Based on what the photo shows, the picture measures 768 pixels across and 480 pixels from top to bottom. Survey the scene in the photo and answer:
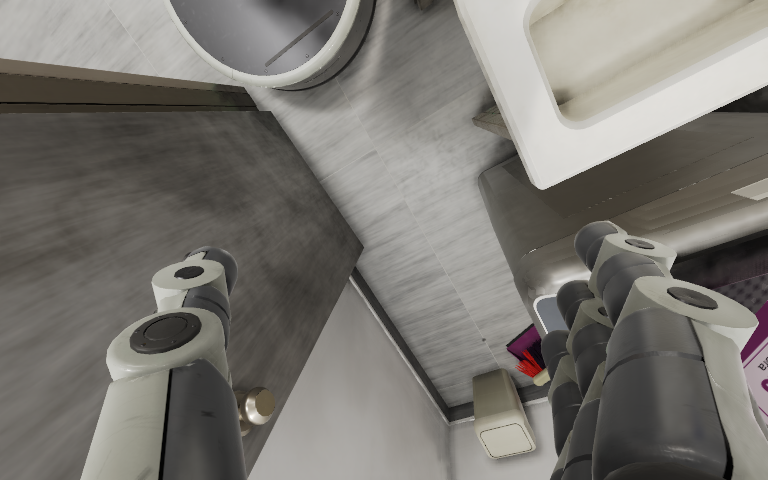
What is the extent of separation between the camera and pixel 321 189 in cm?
126.6

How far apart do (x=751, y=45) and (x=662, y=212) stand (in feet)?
0.688

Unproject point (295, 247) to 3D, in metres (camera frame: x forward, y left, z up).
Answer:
(0.926, 0.261, -0.022)

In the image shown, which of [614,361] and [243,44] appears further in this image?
[243,44]

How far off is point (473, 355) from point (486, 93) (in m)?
1.146

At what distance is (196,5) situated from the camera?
2.868 ft

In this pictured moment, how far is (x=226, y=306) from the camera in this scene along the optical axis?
0.406ft

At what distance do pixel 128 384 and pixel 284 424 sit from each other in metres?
0.791

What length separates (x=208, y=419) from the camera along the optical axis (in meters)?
0.072

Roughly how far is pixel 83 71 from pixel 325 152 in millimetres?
711

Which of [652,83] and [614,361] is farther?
[652,83]

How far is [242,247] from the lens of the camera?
742 mm

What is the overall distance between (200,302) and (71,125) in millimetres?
663

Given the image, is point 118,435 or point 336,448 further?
point 336,448

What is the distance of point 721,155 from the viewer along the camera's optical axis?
476mm

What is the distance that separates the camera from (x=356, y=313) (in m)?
1.263

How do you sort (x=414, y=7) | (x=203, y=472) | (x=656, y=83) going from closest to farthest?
(x=203, y=472)
(x=656, y=83)
(x=414, y=7)

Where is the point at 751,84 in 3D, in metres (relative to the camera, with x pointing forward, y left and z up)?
(0.292, -0.342, 0.145)

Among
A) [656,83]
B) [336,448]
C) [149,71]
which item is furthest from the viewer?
[149,71]

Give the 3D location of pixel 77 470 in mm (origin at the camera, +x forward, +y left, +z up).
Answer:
(358, 349, -263)

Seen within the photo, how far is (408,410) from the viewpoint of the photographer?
1.291 meters

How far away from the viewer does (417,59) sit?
1.073 metres

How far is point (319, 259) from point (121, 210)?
21.32 inches
